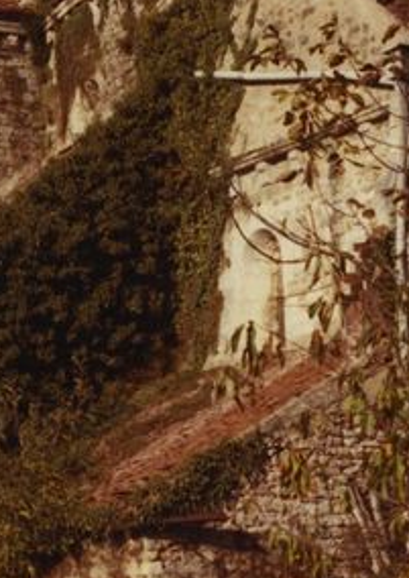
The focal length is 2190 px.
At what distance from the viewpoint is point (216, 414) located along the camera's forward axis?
20.2 meters

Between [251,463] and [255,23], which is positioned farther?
[255,23]

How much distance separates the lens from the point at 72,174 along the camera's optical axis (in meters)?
22.8

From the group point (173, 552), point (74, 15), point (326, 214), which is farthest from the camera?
point (74, 15)

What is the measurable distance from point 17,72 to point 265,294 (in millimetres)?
6106

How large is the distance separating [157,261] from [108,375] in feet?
4.30

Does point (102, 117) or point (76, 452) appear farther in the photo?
point (102, 117)

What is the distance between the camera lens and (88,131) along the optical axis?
23.5 m

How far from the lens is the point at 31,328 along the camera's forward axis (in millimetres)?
22431

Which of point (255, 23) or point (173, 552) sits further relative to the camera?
point (255, 23)

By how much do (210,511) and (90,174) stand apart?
5569 millimetres

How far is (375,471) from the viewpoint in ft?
41.4

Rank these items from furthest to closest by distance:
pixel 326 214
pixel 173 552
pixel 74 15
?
1. pixel 74 15
2. pixel 326 214
3. pixel 173 552

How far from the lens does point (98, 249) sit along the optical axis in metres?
22.8

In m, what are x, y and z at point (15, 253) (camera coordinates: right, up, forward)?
(-1.94, 0.36, 22.47)

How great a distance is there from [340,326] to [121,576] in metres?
2.90

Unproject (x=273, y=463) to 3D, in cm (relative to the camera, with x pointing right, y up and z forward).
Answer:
(58, -146, 1863)

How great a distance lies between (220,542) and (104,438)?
3284mm

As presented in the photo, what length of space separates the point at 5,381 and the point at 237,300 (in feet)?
8.21

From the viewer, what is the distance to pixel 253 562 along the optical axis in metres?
18.6

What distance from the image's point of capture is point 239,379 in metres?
13.5

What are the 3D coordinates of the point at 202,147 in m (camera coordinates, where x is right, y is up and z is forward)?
(-0.02, 1.48, 23.00)

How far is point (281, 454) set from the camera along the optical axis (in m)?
18.2
